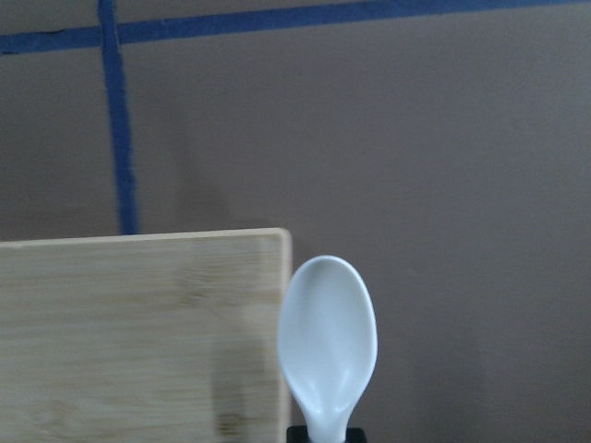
Between point column 571, row 346 and point column 369, row 323, the object deeper in the scene is point column 571, row 346.
Looking through the camera, point column 528, row 159 is about 9.1 inches away.
The z-distance from the camera to point column 199, row 251 is 7.9 inches.
From the camera's viewpoint, the closer of point column 316, row 289 and point column 238, row 105 is point column 316, row 289.
Point column 25, row 98 is at a depth of 8.2 inches.
The distance from point column 199, row 251 to point column 238, row 105 is 3.0 inches.
